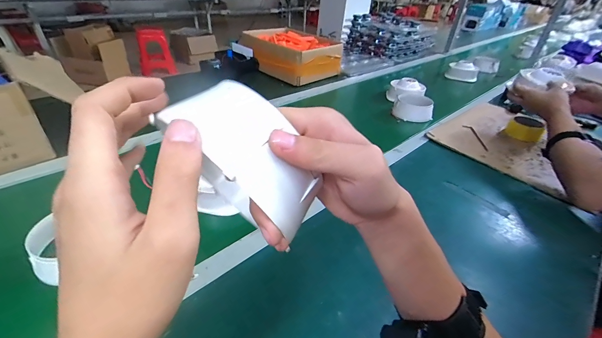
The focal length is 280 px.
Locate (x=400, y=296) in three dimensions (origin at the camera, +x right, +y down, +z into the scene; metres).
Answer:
(0.087, 0.111, 0.241)

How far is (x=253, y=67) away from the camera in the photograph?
112.2cm

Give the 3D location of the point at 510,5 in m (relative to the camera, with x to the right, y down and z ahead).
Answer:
(1.621, -1.265, 2.141)

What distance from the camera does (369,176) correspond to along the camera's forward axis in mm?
159

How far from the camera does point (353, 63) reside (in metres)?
1.262

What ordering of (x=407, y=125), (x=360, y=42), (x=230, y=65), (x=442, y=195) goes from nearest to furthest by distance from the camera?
1. (x=442, y=195)
2. (x=407, y=125)
3. (x=230, y=65)
4. (x=360, y=42)

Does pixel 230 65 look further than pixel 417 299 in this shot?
Yes

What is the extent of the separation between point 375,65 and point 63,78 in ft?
3.860

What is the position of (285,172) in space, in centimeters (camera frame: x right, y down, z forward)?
(-0.9, 0.2, 16.5)

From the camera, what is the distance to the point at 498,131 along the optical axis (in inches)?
32.61

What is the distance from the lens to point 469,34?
2.087 metres

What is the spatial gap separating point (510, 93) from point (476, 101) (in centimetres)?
26.5

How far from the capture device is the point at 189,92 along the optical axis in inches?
44.32

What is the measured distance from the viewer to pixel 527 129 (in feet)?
2.555

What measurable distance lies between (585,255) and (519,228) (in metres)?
0.098

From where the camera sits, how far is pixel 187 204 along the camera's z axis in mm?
130

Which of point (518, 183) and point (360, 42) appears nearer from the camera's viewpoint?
point (518, 183)

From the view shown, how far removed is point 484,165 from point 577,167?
17.1 centimetres

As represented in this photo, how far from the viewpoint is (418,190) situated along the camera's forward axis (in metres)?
0.589

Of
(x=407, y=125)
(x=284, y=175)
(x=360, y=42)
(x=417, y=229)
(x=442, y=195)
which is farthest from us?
(x=360, y=42)

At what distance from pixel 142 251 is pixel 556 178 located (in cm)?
77.8

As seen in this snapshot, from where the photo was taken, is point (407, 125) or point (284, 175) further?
point (407, 125)

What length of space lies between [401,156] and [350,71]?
64.7cm
